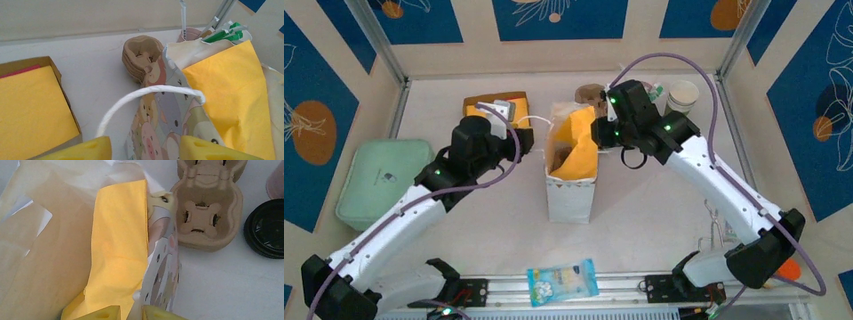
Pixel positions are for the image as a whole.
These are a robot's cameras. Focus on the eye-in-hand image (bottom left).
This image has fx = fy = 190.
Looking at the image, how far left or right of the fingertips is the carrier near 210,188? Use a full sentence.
The left-right offset of the carrier near 210,188 with respect to the end effector is 119 millimeters to the right.
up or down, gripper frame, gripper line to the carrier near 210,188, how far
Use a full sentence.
In the wrist view, the vertical jog that puts the tool tip in line with the carrier near 210,188 is 22 millimeters up.
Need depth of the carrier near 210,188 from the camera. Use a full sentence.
The carrier near 210,188 lies at roughly 286 millimeters from the camera.
